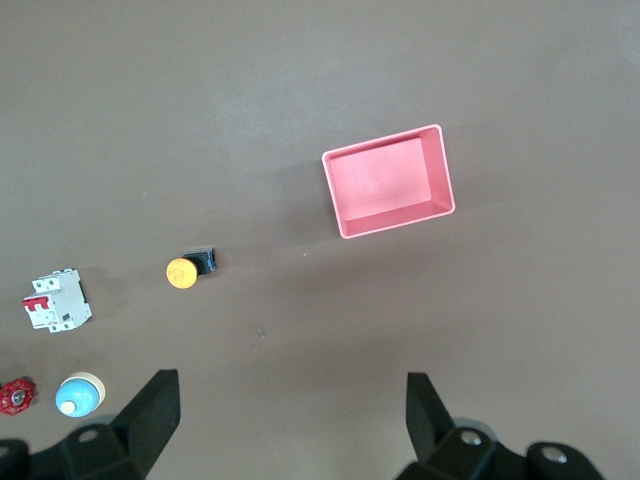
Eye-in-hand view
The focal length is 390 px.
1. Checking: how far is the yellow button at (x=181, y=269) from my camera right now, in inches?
18.9 in
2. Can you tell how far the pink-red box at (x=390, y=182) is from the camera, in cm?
53.0 cm
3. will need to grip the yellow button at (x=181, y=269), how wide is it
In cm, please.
4.0 cm
